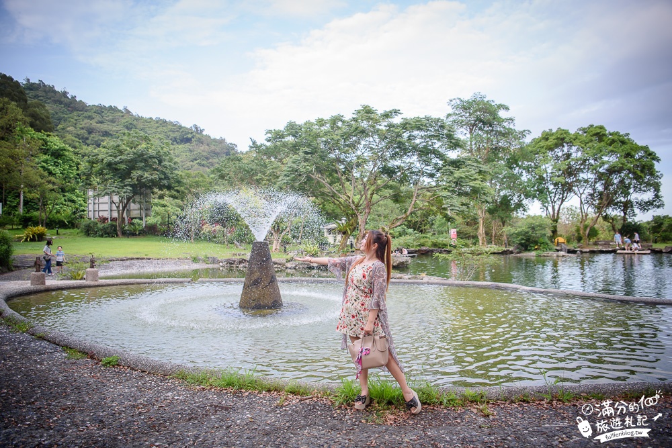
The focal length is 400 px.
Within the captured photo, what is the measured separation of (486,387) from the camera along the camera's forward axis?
13.5ft

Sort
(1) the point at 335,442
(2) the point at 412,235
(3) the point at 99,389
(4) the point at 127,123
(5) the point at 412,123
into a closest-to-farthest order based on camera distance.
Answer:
(1) the point at 335,442
(3) the point at 99,389
(5) the point at 412,123
(2) the point at 412,235
(4) the point at 127,123

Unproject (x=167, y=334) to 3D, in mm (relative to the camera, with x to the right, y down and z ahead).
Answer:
(-2907, 1915, 6852)

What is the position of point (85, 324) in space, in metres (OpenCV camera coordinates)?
(-4.75, 1.90, 7.53)

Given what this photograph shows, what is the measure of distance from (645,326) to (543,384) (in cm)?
444

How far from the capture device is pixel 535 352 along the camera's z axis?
5.82 m

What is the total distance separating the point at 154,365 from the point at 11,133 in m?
35.8

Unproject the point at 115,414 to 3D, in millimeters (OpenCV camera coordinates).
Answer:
(-2008, 1742, 3621)

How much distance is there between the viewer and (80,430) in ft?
10.8

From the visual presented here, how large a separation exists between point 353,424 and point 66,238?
3405 centimetres

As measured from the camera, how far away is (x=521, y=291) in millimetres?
11148

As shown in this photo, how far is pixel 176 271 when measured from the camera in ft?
58.4

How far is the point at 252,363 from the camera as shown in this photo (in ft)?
17.8

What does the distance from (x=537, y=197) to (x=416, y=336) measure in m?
37.7

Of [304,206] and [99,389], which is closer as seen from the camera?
[99,389]

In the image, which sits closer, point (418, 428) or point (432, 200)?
point (418, 428)

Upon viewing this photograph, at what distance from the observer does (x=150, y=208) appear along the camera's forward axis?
134 feet

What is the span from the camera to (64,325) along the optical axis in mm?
7434

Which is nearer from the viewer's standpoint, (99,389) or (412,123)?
(99,389)

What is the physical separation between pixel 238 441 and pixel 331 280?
32.7 ft

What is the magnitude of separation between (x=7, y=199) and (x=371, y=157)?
29.6m

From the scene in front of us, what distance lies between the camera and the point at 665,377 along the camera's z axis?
4.80 m

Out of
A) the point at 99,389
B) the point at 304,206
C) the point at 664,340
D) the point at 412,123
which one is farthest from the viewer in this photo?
the point at 304,206
